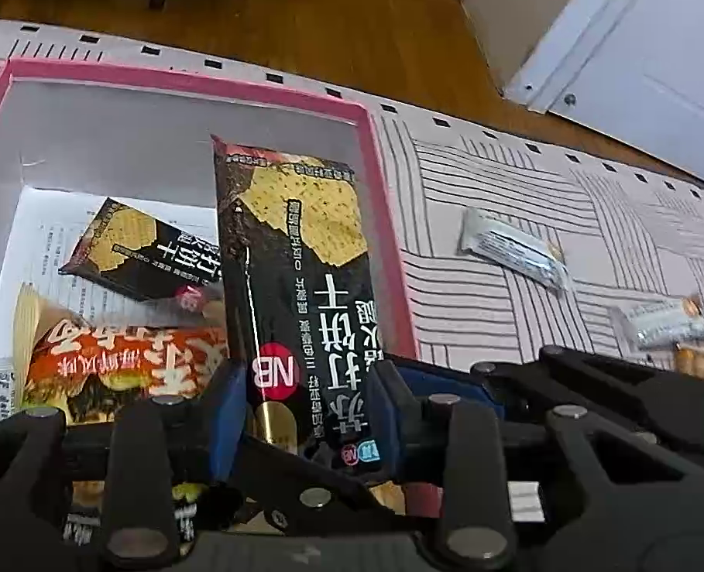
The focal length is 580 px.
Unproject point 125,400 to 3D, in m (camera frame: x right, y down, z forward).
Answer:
(-0.082, 0.043, 0.199)

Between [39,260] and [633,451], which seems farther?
[39,260]

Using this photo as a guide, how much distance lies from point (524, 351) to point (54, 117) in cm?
34.6

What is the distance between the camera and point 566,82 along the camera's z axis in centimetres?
136.6

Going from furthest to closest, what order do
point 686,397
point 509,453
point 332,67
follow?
1. point 332,67
2. point 686,397
3. point 509,453

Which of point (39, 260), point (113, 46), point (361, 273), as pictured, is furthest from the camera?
point (113, 46)

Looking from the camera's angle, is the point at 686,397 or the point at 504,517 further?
the point at 686,397

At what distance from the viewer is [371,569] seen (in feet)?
0.19

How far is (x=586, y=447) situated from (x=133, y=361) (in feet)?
0.57

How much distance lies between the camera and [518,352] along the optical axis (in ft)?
1.32

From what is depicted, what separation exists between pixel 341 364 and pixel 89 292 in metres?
0.20

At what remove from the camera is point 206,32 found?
1.12 metres

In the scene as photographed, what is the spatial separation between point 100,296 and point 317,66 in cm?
102.3

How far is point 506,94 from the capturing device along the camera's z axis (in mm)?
1413

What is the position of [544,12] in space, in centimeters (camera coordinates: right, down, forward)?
(48.7, -65.7, 125.0)

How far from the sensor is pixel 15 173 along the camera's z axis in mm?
298

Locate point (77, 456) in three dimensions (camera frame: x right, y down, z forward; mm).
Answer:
(-47, 30, 89)

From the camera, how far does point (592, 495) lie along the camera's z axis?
2.71 inches

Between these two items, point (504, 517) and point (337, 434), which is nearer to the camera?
point (504, 517)

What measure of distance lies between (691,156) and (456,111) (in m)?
0.90

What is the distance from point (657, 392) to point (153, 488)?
145mm

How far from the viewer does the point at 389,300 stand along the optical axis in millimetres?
269

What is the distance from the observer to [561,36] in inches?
49.07
